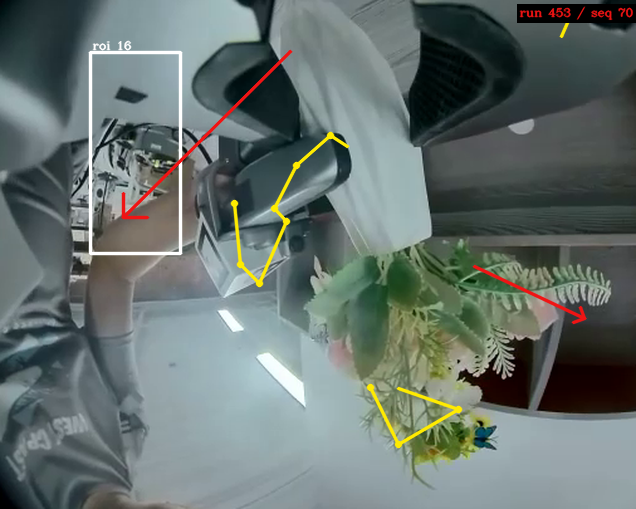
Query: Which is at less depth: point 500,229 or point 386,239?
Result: point 386,239
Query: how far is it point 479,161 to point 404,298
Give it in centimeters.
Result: 33.6
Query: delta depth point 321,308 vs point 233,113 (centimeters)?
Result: 4.2
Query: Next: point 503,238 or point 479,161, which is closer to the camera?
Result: point 503,238
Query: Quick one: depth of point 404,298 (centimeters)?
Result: 8.4
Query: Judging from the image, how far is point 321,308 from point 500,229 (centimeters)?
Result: 30.2
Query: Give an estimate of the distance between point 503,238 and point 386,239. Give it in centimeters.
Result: 16.2
